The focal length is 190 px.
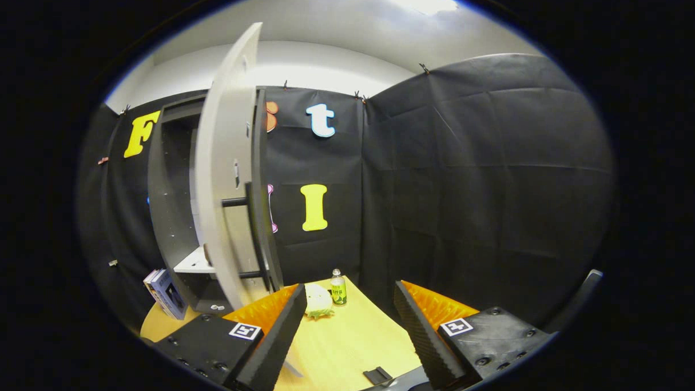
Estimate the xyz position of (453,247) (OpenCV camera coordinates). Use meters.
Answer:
(0.447, 0.243, 0.669)

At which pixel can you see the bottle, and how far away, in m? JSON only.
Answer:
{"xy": [338, 288], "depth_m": 0.631}

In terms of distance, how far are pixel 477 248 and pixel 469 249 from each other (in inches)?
1.39

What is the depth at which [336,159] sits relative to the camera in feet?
3.585

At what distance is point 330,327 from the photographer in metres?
0.501

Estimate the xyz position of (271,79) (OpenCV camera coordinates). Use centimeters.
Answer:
(-46.9, -83.9, 88.5)

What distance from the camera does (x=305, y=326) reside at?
50.9 cm

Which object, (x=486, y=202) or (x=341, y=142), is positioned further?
(x=341, y=142)

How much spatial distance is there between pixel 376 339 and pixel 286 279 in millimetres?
695

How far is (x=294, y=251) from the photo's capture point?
978 millimetres

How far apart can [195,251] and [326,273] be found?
2.591 feet

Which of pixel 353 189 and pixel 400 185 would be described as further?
pixel 353 189

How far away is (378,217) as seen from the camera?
1104 millimetres

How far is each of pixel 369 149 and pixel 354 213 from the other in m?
0.472

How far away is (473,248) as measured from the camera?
591mm

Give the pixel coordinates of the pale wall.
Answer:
(322, 64)

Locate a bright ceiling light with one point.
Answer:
(423, 2)

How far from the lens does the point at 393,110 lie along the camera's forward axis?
3.112ft

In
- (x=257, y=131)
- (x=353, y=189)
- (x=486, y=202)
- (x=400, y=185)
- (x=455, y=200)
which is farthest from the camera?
(x=353, y=189)

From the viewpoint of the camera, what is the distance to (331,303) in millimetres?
609

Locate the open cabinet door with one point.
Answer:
(222, 165)
